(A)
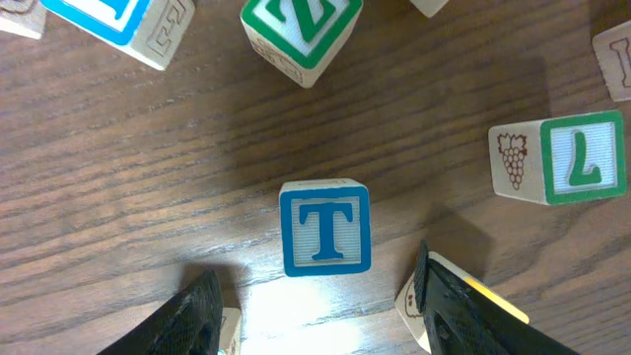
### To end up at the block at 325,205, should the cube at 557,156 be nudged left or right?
Left.

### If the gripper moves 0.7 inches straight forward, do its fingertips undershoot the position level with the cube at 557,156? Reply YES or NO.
YES.

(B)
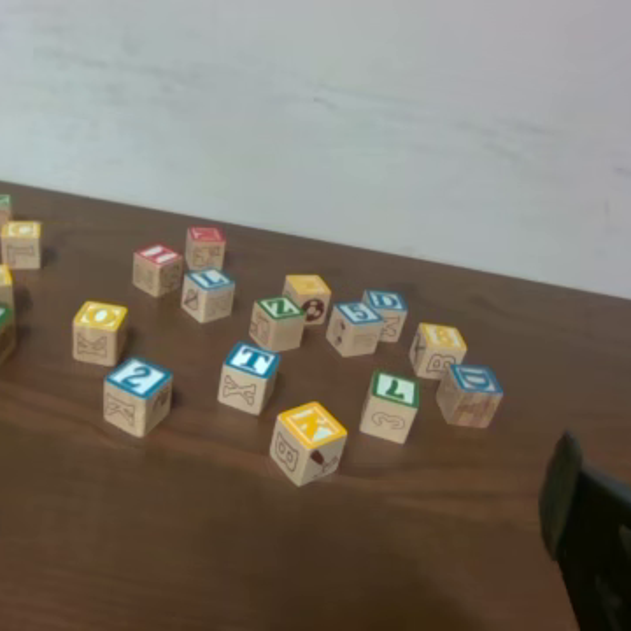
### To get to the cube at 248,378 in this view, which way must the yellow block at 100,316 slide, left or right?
Right.

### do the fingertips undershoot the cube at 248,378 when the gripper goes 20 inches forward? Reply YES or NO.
NO.

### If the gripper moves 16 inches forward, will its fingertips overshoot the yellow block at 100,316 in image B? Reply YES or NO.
YES.

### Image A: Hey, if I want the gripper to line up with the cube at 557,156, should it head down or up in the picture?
Up.

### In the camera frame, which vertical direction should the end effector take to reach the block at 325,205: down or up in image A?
Up.

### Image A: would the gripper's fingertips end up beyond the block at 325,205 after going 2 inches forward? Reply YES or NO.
YES.

